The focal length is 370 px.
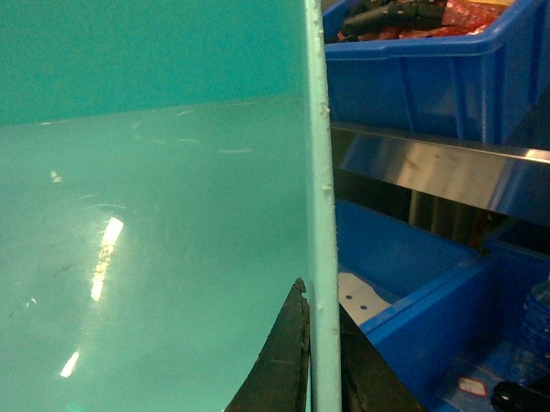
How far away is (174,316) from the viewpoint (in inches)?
6.49

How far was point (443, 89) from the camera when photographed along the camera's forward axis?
463 millimetres

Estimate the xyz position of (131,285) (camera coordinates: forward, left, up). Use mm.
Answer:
(173, 68, -38)

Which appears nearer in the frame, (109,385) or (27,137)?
(109,385)

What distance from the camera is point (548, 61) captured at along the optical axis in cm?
50.4

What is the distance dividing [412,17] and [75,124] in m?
0.514

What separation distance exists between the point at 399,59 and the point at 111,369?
0.472 metres

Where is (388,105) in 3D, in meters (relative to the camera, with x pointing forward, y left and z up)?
(0.548, -0.169, 0.151)

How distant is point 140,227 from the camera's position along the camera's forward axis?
7.23 inches

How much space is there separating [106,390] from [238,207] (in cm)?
10.0

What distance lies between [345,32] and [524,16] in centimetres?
28.1

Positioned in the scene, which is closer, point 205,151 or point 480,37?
point 205,151

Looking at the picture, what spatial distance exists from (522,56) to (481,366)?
0.466 m

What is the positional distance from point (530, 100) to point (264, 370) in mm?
605

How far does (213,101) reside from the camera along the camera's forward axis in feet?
0.668

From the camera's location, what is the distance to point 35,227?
0.638 ft

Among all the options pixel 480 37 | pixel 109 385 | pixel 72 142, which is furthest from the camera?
pixel 480 37

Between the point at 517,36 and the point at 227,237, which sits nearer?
the point at 227,237

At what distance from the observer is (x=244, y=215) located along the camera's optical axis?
0.586 feet

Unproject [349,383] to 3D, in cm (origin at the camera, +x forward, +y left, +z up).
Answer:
(6.6, -1.4, -3.2)

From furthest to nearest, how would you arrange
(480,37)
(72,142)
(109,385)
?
(480,37) > (72,142) > (109,385)

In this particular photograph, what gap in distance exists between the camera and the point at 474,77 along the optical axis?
1.396ft

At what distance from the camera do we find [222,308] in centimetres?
16.4
